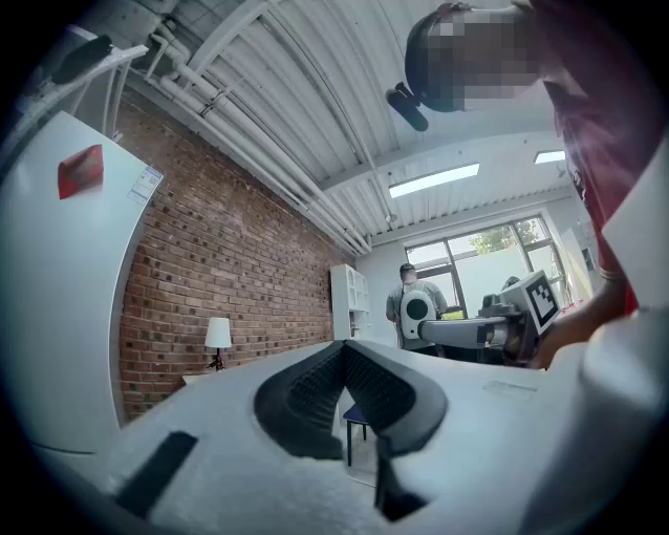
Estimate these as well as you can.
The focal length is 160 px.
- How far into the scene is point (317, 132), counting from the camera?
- about 1.42 m
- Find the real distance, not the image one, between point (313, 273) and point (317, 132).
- about 1.70 m
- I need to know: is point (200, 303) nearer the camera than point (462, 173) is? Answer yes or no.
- yes
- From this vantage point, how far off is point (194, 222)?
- about 0.91 m
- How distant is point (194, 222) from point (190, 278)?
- about 0.40 m
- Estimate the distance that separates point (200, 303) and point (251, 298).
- about 0.42 m
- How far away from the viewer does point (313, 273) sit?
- about 2.11 m
